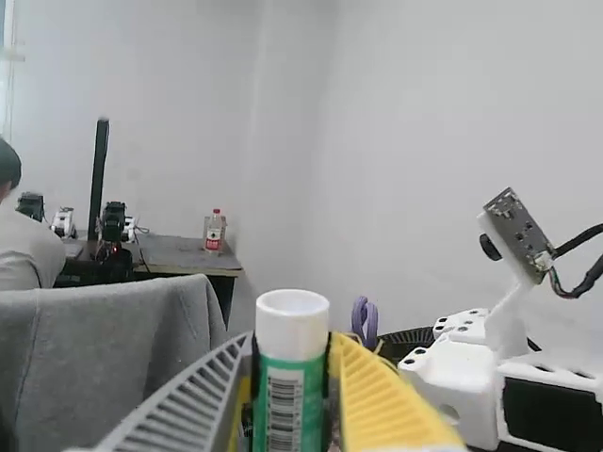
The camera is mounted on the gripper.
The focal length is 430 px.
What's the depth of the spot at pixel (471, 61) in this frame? about 4 feet
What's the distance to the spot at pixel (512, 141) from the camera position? about 3 feet
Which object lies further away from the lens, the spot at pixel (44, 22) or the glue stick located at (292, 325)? the spot at pixel (44, 22)
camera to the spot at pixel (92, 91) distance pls about 8 feet
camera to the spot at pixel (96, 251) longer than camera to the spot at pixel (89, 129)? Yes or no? no
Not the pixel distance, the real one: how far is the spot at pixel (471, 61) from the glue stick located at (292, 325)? about 4 feet
